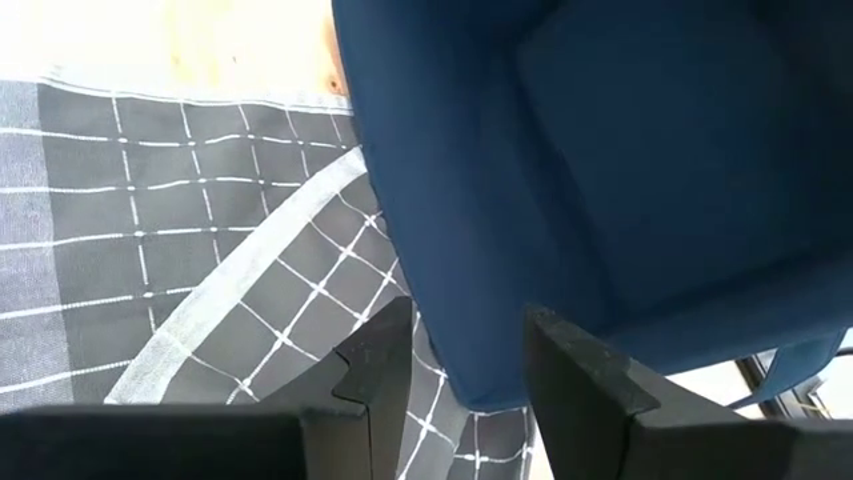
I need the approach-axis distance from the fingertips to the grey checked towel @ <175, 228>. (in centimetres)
about 13.0 cm
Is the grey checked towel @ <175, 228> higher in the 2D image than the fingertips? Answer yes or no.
yes
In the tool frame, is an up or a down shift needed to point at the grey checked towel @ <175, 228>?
down
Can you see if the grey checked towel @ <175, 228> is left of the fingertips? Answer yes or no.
yes
